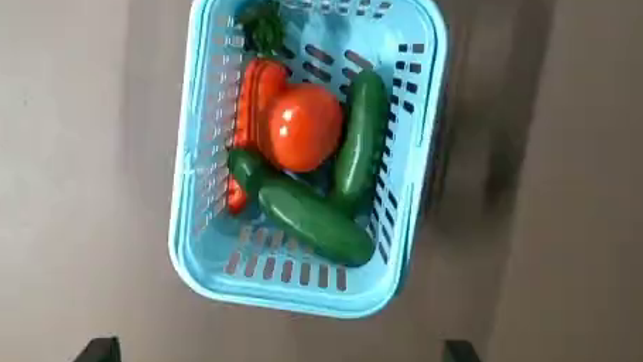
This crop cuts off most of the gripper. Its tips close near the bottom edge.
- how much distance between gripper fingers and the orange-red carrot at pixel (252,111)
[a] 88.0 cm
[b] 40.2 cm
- [b]
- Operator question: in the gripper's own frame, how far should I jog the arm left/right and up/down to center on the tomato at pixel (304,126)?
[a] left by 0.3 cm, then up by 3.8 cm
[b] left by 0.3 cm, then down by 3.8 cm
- [a]
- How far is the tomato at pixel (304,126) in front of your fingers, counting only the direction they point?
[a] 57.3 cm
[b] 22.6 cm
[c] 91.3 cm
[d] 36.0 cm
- [d]
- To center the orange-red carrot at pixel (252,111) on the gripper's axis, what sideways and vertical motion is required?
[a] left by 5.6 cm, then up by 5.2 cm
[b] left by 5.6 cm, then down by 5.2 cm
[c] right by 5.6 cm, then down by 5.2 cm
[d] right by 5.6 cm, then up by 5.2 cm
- [a]
